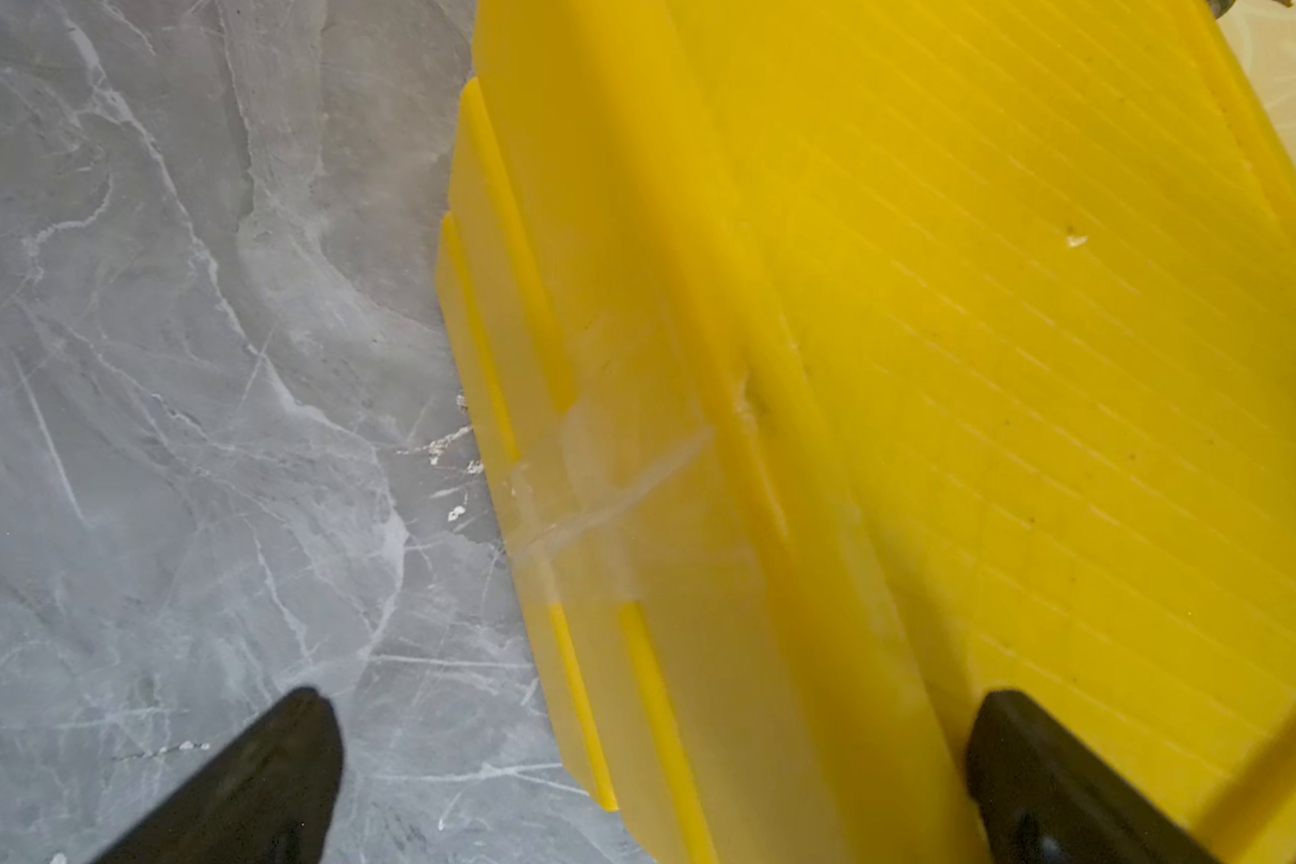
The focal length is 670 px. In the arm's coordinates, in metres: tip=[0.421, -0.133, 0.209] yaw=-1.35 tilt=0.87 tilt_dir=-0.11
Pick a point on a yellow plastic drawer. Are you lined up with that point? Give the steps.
Yellow plastic drawer: at (947, 403)
Going straight down, the gripper lands at: (467, 646)
Gap right in the image: about 0.051 m
Gap up in the image: about 0.046 m
Image right, in the arm's axes = (cos(yaw), sin(yaw)) = (cos(-1.35), sin(-1.35)) = (0.219, -0.976)
Image up, in the arm's axes = (-sin(yaw), cos(yaw)) = (0.976, 0.219)
Move = gap right * image right + gap up * image up = 0.051 * (0.219, -0.976) + 0.046 * (0.976, 0.219) = (0.056, -0.040) m
Goal = tip + move = (0.421, -0.133) + (0.056, -0.040) = (0.477, -0.173) m
Length of the move = sqrt(0.056^2 + (-0.040)^2) = 0.069 m
Lined up (within 0.02 m)? 0.069 >= 0.02, so no
